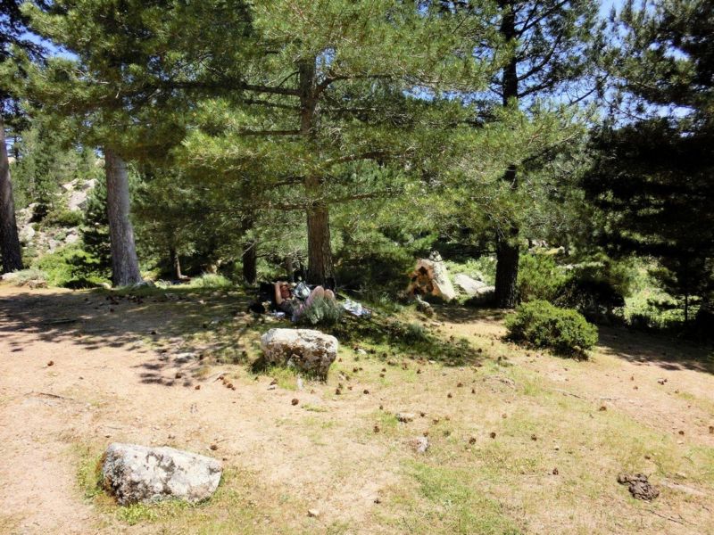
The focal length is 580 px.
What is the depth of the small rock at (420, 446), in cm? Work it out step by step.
Edges: (409, 444), (430, 444)
True size ~ 13.6 cm
Apparent size = 430 - 409 = 21 px
Depth = focal length * true size / apparent size = 580 * 13.6 / 21 = 375.6 cm
